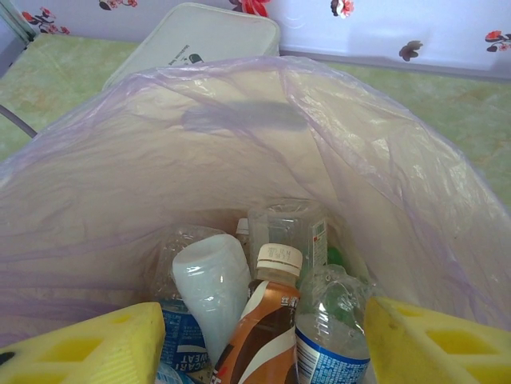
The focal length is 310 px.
Query: In normalised coordinates running from -1 at the right edge to +1 at the left edge, is the bin seen at [400, 184]'s horizontal coordinate negative or positive?
(A) negative
(B) positive
Result: (A)
Query: If a printed copy of the photo were rotated by 180 degrees once, where would the bin seen at [400, 184] be, left or right?
(A) right
(B) left
Result: (B)
